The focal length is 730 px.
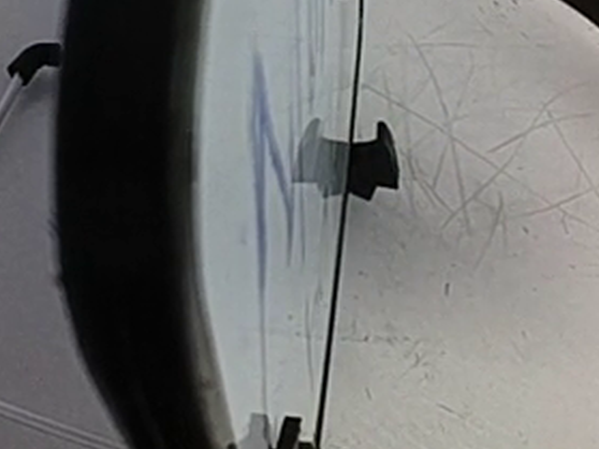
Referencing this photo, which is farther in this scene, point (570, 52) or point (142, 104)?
point (570, 52)

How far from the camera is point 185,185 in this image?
0.044 metres

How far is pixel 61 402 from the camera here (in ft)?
0.741

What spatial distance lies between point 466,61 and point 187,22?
1.395 ft

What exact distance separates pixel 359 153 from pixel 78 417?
17.4 centimetres

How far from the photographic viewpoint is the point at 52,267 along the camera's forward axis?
0.823ft

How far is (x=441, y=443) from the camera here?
0.907ft

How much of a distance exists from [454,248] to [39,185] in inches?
7.44

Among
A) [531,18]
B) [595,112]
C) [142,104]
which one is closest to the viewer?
[142,104]

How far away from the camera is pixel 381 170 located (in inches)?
13.03

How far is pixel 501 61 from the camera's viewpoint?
462 mm

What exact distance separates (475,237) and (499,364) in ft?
0.224

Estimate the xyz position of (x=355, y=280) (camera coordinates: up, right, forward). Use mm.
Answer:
(-24, 23, 307)

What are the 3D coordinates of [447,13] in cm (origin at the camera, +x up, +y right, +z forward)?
(13.9, 10.1, 47.2)

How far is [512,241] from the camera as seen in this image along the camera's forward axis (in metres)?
0.361

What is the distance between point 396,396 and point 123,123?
254 mm

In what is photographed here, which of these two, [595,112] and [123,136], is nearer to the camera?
[123,136]

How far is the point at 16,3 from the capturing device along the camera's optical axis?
0.316m

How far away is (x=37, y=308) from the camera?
0.240 metres

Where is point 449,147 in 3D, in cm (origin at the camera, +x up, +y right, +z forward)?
(4.0, 8.1, 38.5)

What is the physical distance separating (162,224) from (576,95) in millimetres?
487

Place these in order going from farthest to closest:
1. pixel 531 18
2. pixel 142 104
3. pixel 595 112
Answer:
pixel 531 18 > pixel 595 112 > pixel 142 104

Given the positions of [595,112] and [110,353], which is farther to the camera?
[595,112]
